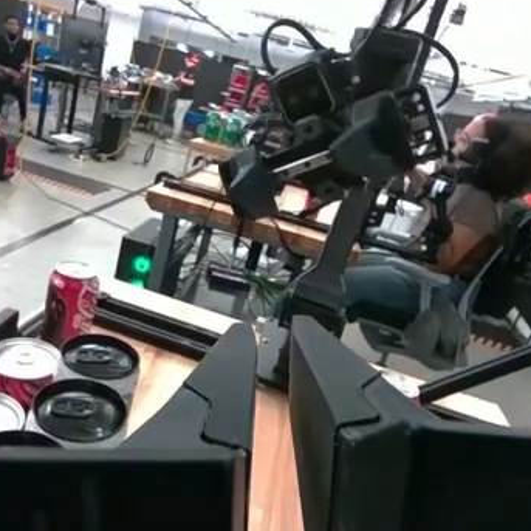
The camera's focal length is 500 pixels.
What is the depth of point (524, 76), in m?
4.410
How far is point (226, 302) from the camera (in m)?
2.842
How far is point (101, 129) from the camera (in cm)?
556.0
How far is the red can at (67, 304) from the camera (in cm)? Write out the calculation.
Actual span ≈ 6.2 cm
Edge pixels: (47, 301), (94, 308)
Span in the image = √((94 - 47)² + (308 - 301)²) = 48 px
Distance = focal length × actual span / span in the image = 500 × 6.2 / 48 = 64.6 cm
